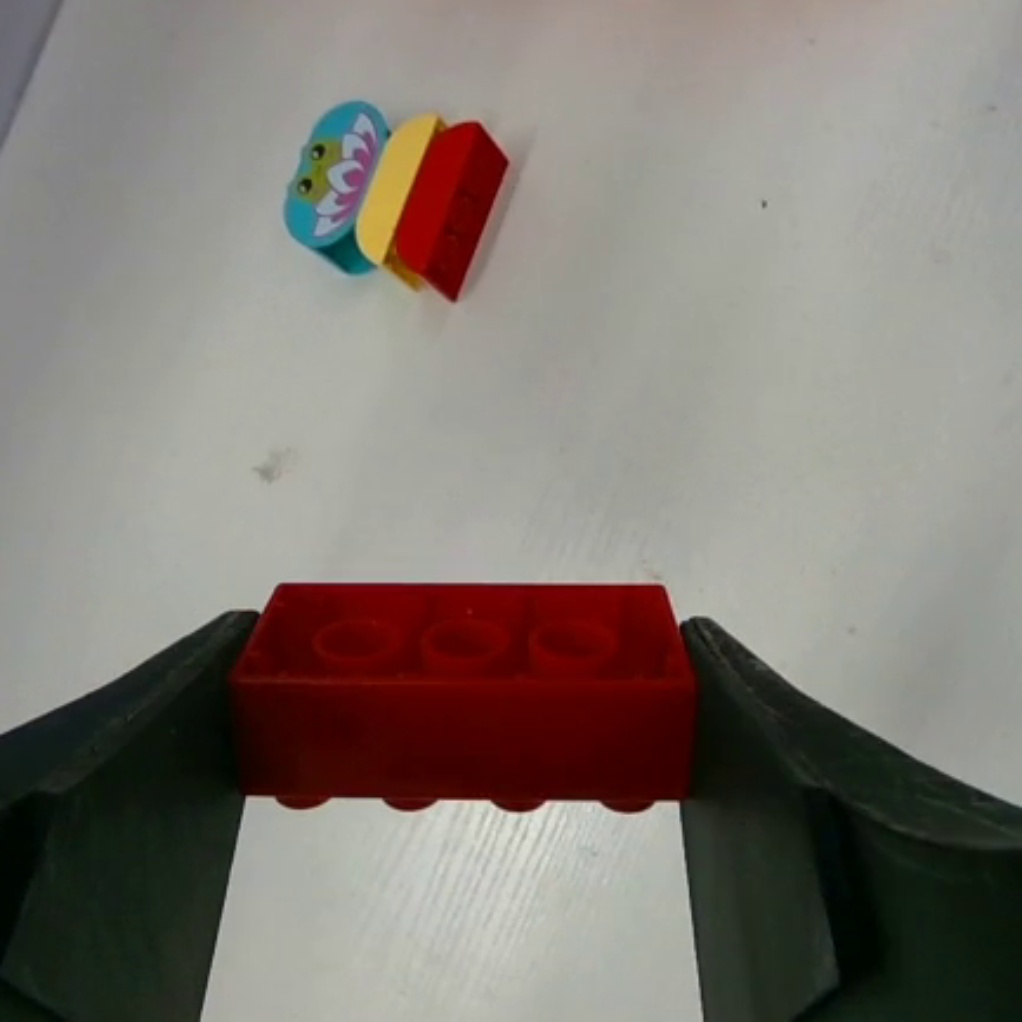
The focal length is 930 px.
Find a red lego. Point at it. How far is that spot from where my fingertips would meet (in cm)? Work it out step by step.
Where the fingertips would meet: at (456, 639), depth ≈ 14.9 cm
Red lego: at (409, 697), depth ≈ 12.5 cm
Forward = object depth − fingertip depth = 12.5 − 14.9 = -2.4 cm
Right of the fingertips ≈ -0.6 cm
Down from the fingertips ≈ 0.5 cm
Distance = √(forward² + right² + down²) = √((-2.4)² + (-0.6)² + 0.5²) = 2.5 cm
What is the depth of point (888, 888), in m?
0.063
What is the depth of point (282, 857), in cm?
37.8
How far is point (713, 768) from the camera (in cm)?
11.3
